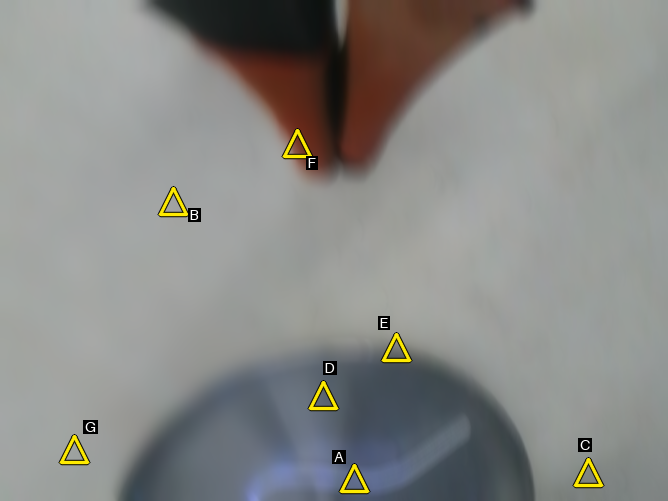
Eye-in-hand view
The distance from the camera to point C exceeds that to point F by 26.2 cm.
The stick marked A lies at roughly 33.4 cm from the camera.
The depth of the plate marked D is 31.0 cm.
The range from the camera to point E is 31.0 cm.
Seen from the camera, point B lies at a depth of 26.5 cm.
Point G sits 30.6 cm from the camera.
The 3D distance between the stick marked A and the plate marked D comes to 6.7 cm.
